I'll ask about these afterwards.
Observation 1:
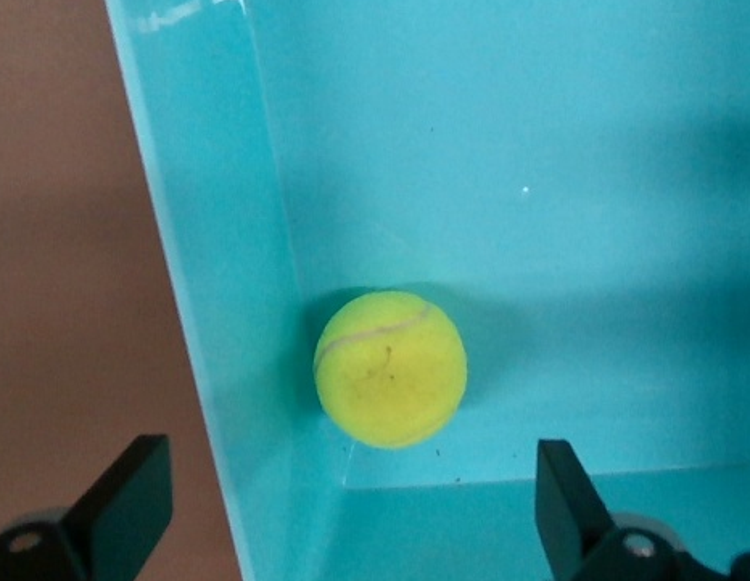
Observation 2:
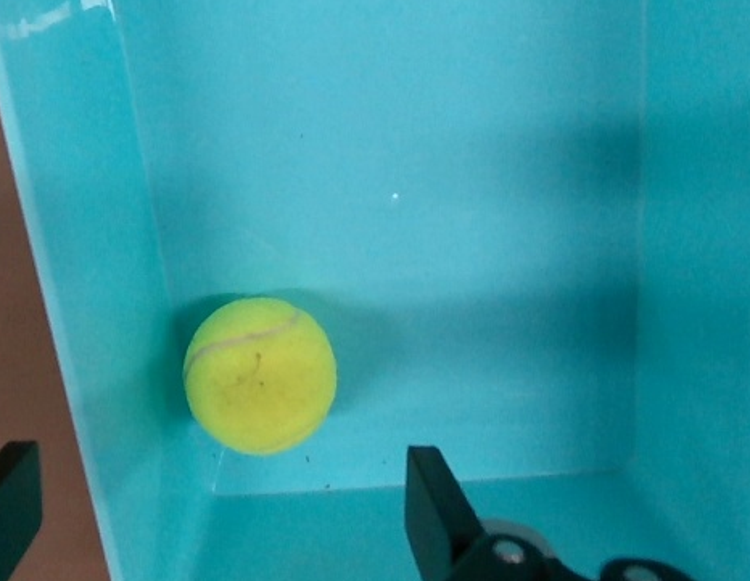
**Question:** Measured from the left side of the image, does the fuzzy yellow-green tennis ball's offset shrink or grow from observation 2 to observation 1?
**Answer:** Grow

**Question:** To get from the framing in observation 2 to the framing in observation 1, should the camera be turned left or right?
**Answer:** Left

